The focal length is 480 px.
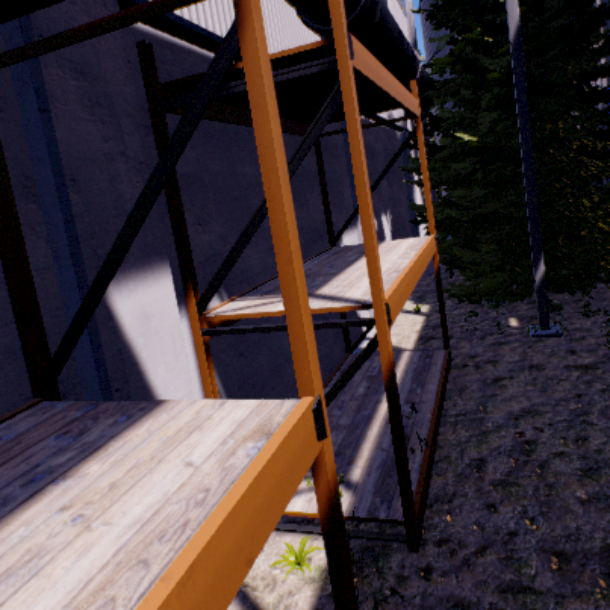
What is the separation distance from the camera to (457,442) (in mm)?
6061

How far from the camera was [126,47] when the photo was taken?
378cm

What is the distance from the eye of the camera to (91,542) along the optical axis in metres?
1.69

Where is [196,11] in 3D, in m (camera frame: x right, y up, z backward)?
(-1.21, 3.29, -5.12)

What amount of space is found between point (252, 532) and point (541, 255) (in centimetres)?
838

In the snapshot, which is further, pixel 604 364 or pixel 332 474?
pixel 604 364

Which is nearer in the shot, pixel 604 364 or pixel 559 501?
pixel 559 501

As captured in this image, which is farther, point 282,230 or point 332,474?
point 332,474

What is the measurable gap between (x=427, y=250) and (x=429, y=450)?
2.81 meters

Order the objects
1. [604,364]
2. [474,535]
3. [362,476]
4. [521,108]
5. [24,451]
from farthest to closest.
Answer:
[521,108], [604,364], [362,476], [474,535], [24,451]

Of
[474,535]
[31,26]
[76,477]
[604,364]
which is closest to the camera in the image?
[76,477]

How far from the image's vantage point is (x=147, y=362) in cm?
389

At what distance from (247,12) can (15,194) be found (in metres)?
2.00

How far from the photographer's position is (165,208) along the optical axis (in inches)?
177

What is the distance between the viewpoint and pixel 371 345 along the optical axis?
420 cm

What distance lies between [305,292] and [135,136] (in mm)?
2372

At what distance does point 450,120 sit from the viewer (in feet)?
41.3

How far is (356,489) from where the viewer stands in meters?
5.16

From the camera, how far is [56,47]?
2461 millimetres

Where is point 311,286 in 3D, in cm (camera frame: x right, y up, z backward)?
(8, 22, -536)

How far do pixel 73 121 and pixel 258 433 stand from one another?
99.6 inches

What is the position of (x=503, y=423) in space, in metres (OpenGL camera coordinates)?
(2.54, -1.48, -6.31)

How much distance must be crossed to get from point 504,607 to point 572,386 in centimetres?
400
